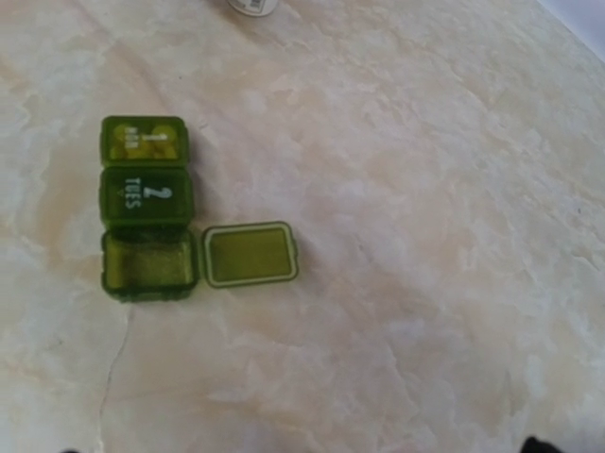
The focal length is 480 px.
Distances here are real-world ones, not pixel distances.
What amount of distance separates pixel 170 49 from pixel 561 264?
11.28 inches

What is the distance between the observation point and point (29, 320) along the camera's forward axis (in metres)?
0.191

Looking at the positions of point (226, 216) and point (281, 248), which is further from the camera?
point (226, 216)

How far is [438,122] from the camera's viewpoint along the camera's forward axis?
318mm

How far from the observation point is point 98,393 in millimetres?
188

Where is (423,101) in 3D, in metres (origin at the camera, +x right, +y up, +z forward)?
(0.087, 0.087, 0.322)

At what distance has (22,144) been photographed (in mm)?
223

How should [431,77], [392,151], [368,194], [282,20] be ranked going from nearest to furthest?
[368,194] → [392,151] → [282,20] → [431,77]

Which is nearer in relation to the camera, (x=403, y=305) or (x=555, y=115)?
(x=403, y=305)

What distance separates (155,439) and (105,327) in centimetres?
5.3

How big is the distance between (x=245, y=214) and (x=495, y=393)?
165 millimetres

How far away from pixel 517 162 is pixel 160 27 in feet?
0.852

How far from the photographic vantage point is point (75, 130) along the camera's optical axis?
23.5 centimetres

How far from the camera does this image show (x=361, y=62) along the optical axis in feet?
1.051

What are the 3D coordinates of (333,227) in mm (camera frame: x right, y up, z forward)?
(19, -1, 257)

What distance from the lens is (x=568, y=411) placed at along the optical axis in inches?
9.91

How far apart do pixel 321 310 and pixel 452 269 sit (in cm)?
8.6

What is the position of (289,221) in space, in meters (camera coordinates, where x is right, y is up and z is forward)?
(-0.004, 0.003, 0.250)

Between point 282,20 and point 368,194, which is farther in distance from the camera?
point 282,20

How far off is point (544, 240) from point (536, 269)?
2.6cm

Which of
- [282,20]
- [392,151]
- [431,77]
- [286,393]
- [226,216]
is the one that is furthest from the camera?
[431,77]

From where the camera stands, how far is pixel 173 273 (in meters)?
0.202

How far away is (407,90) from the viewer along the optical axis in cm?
32.3
